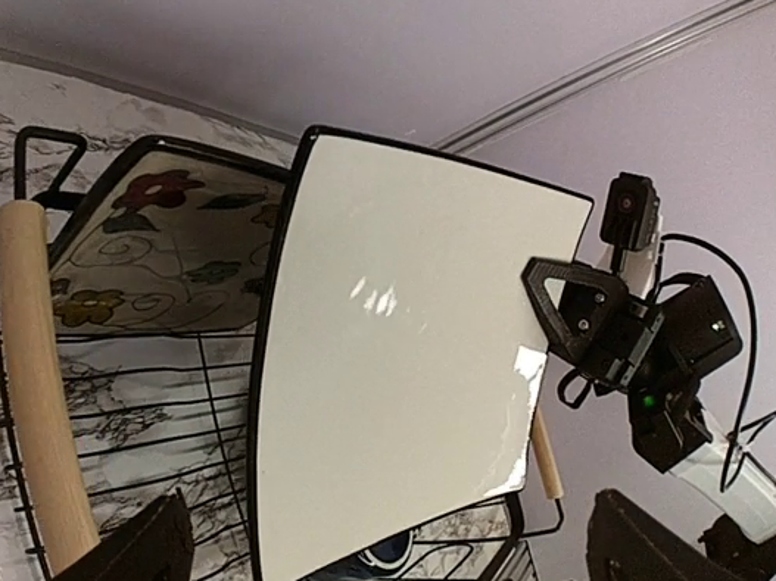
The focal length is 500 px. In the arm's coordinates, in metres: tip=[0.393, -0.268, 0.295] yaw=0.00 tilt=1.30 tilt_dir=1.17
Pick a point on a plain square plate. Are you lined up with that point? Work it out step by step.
Plain square plate: at (398, 361)
Spot straight below the gripper: (22, 523)
Error right in the image ≈ 0.082 m
Error up in the image ≈ 0.090 m
Image right, in the arm's axes = (cos(yaw), sin(yaw)) = (cos(0.00), sin(0.00)) = (1.000, 0.000)
Image up, in the arm's axes = (-sin(yaw), cos(yaw)) = (0.000, 1.000)
Move = error right · image right + error up · image up = 0.082 · (1.000, 0.000) + 0.090 · (0.000, 1.000) = (0.082, 0.090) m
Goal = tip + move = (0.393, -0.268) + (0.082, 0.090) = (0.475, -0.178) m
Length of the move = √(0.082² + 0.090²) = 0.122 m
Lined up (within 0.02 m)? 0.122 ≥ 0.02, so no
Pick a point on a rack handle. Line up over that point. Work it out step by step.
Rack handle: at (36, 387)
Spot straight below the gripper: (22, 523)
Error right in the image ≈ -0.054 m, after correcting for the viewing angle (in raw pixels, the point is right of the landing spot)
Error up in the image ≈ 0.031 m
Image right, in the arm's axes = (cos(yaw), sin(yaw)) = (cos(0.00), sin(0.00)) = (1.000, 0.000)
Image up, in the arm's axes = (-sin(yaw), cos(yaw)) = (0.000, 1.000)
Move = error right · image right + error up · image up = -0.054 · (1.000, 0.000) + 0.031 · (0.000, 1.000) = (-0.054, 0.031) m
Goal = tip + move = (0.393, -0.268) + (-0.054, 0.031) = (0.339, -0.237) m
Length of the move = √((-0.054)² + 0.031²) = 0.062 m
Lined up to begin with (within 0.02 m)? 0.062 ≥ 0.02, so no
